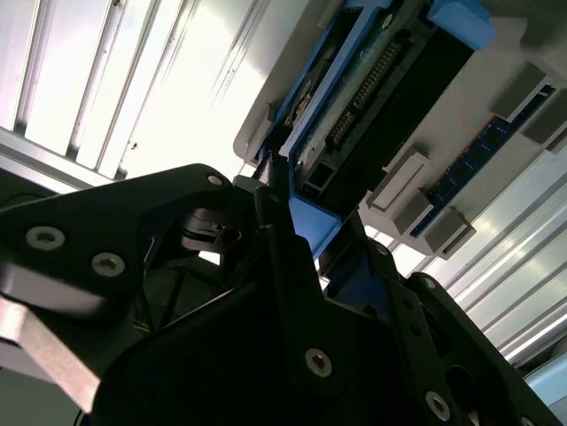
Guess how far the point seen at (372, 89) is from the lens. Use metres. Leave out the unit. 0.10
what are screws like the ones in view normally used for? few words fastening parts together
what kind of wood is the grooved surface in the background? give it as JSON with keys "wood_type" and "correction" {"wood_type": null, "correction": "the grooved surface looks like shiny silver metal, not wood"}
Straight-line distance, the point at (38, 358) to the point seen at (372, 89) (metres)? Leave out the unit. 0.10
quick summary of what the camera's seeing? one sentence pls A black gripper is reaching toward a blue-edged part with a circuit board, set by a grey fixture on a grooved metal surface.
